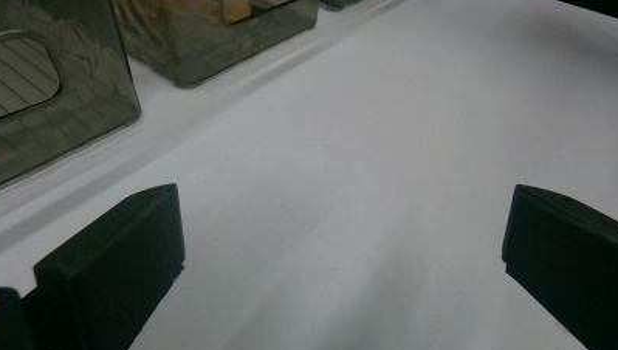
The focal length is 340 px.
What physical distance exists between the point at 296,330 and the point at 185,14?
6.73 inches

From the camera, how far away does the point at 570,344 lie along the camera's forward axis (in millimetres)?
137

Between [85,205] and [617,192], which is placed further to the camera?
[617,192]

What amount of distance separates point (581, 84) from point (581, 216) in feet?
1.01

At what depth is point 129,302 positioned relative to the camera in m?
0.07

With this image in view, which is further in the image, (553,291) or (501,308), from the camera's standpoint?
(501,308)

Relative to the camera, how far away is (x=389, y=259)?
152 mm

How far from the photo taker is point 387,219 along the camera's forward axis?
6.61 inches

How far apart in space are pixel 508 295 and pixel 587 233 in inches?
3.94

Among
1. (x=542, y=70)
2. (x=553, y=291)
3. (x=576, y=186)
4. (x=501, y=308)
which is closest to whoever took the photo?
(x=553, y=291)

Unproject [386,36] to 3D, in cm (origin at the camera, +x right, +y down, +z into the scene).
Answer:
(7.1, -12.7, 30.7)

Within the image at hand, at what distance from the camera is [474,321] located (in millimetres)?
138

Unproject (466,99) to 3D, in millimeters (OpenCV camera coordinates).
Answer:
(120, -57, 252)

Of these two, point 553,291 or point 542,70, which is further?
point 542,70

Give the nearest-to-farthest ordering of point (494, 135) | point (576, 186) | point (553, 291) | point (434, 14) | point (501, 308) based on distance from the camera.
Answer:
point (553, 291), point (501, 308), point (576, 186), point (494, 135), point (434, 14)

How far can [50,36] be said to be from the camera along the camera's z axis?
13.4 centimetres

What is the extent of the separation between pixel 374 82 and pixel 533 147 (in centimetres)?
11.7

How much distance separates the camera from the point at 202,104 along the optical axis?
0.683 feet

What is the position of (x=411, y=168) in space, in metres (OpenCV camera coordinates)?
(0.059, -0.004, 0.195)

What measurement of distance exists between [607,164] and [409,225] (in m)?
0.16

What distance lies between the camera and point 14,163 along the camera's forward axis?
14.9 centimetres

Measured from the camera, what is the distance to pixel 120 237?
63 mm

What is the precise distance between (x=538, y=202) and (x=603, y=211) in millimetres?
167
